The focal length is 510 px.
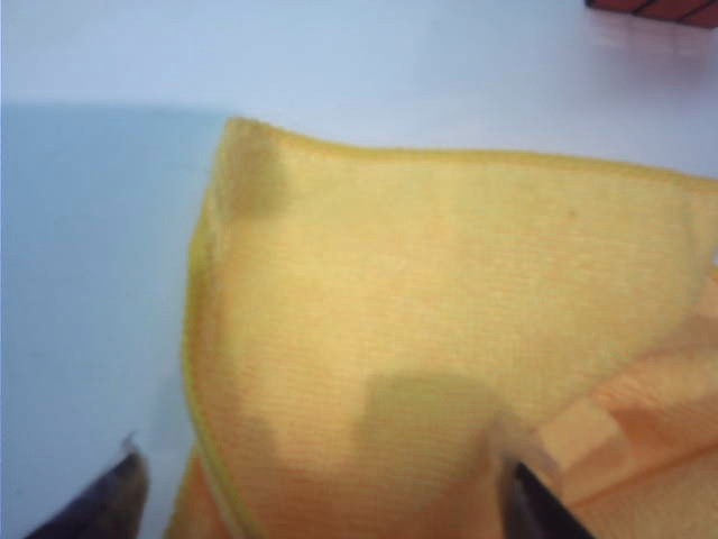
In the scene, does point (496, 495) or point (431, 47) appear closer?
point (496, 495)

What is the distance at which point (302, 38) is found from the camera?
0.15 metres

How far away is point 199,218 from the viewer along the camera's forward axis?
0.466ft

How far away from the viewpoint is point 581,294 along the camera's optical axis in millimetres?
129

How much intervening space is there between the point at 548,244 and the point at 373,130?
0.207 ft

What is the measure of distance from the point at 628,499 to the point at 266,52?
0.16 metres

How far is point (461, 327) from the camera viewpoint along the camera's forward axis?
0.13 metres

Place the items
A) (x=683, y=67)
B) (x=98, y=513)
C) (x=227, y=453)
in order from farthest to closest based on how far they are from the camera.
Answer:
(x=683, y=67) > (x=227, y=453) > (x=98, y=513)

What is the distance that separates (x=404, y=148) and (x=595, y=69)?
0.08m

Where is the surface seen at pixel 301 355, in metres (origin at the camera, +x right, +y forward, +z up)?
(-0.017, 0.128, -0.021)

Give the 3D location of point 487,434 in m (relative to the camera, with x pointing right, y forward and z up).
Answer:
(0.029, 0.125, -0.040)

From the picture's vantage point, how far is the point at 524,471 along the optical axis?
0.09m

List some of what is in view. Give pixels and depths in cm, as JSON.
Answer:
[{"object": "rag", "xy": [450, 314], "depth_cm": 13.0}]

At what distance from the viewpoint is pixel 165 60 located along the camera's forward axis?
14.0 centimetres

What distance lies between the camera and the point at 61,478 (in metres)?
0.13

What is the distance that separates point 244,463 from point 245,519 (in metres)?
0.01

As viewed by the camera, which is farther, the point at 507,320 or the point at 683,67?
the point at 683,67

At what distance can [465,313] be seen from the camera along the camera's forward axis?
0.13 m
